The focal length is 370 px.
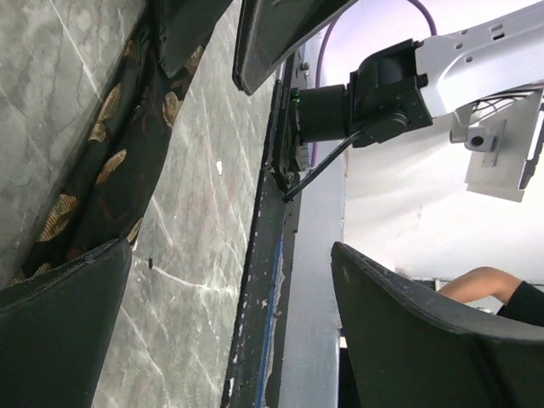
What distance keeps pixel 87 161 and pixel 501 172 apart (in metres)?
0.853

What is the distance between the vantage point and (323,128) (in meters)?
0.418

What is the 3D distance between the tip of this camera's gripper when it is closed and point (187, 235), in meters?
0.078

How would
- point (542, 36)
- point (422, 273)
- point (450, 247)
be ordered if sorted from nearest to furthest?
point (542, 36) → point (450, 247) → point (422, 273)

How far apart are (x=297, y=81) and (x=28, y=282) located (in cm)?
41.8

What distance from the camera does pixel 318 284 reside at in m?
0.575

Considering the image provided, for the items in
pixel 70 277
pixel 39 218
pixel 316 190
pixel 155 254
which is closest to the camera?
pixel 70 277

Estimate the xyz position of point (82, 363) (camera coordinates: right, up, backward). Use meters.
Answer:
(-0.056, -0.047, -0.103)

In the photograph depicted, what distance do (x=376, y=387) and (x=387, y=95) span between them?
12.56 inches

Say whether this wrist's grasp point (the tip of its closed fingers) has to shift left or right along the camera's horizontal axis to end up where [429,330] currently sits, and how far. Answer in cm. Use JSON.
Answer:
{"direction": "right", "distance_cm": 4.9}

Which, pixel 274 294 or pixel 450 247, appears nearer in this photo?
pixel 274 294

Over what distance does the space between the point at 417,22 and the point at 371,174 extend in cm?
75.3

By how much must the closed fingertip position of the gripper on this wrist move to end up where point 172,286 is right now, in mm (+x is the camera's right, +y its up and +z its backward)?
(-38, -27, -52)

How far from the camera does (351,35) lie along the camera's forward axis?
659 millimetres

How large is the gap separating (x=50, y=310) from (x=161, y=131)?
0.107 meters

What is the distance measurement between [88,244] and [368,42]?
25.91 inches

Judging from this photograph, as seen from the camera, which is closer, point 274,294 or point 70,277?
point 70,277

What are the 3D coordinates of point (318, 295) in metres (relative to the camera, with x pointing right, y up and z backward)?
(0.070, -0.141, -0.571)

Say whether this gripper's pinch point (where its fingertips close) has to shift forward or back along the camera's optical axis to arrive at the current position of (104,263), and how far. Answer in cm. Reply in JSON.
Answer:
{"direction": "back", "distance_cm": 2.9}

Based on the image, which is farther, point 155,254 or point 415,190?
point 415,190

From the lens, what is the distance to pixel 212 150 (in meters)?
0.254

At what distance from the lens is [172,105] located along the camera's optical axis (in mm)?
186

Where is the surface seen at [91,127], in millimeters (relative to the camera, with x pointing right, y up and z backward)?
(-76, 32, -148)

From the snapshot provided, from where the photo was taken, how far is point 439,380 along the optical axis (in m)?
0.069

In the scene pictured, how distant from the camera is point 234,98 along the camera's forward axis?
0.970ft

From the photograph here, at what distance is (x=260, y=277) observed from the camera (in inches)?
13.16

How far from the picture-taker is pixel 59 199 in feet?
0.424
